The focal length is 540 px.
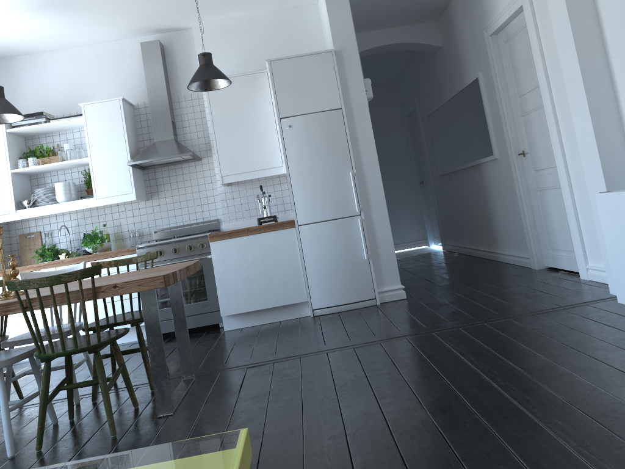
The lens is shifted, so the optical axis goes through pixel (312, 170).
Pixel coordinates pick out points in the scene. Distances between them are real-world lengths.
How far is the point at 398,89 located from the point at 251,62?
4710mm

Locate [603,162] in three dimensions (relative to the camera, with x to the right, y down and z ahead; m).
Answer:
(1.92, -0.05, 3.55)

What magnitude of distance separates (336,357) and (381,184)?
79.4 inches

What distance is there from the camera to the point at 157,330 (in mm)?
2796

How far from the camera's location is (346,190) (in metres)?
4.87

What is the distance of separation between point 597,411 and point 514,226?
3843 mm

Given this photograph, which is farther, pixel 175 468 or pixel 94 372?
pixel 175 468

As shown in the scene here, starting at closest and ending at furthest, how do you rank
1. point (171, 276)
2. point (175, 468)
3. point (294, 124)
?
point (171, 276) → point (294, 124) → point (175, 468)

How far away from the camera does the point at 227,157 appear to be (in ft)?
17.1

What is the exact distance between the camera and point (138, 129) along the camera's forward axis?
5.73m

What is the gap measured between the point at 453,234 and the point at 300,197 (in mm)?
3797

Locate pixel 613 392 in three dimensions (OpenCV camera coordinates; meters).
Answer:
(1.18, 0.87, 2.11)

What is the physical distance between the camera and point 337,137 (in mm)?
4919

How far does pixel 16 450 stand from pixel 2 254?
3.36 feet

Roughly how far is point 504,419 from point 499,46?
164 inches

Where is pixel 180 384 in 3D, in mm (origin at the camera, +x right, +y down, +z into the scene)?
(-797, 1297, 3258)

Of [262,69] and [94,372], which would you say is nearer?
[94,372]

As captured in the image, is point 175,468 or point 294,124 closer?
point 294,124

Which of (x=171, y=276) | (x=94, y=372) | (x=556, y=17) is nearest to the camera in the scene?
(x=171, y=276)

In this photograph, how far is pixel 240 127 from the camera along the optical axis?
5234mm

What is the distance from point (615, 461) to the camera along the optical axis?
1.61 m

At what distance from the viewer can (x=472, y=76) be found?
6.11 m

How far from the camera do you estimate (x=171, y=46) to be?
5822mm
